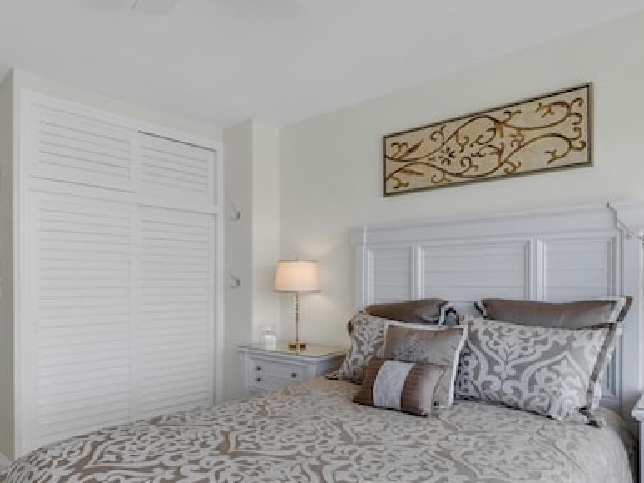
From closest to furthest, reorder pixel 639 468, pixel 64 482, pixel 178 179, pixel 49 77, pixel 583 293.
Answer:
pixel 64 482, pixel 639 468, pixel 583 293, pixel 49 77, pixel 178 179

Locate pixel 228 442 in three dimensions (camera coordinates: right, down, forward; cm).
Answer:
(-30, 65, 152)

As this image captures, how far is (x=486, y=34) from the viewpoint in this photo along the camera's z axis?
251 centimetres

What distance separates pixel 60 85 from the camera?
305 centimetres

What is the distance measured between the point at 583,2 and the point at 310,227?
208cm

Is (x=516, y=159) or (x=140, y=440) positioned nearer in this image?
(x=140, y=440)

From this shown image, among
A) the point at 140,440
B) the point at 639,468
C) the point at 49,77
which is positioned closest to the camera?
the point at 140,440

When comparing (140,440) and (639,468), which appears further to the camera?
(639,468)

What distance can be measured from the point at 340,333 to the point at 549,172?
1.66m

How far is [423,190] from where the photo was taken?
2.99 metres

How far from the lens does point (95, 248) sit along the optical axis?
316cm

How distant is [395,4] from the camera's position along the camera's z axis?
2252 mm

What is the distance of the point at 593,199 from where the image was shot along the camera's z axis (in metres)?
2.38

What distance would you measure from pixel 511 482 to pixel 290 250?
2.67 meters

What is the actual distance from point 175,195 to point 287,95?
112 cm

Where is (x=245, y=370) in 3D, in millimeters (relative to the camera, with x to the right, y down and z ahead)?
(-549, 924, 3385)

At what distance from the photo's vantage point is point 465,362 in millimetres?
2126

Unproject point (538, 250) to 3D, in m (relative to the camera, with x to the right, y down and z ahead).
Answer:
(1.09, 0.05, 2.46)

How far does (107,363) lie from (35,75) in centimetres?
185

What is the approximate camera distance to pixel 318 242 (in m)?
3.54

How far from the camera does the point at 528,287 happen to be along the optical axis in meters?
2.48

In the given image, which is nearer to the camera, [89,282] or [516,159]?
[516,159]

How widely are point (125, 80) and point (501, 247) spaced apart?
8.06 feet
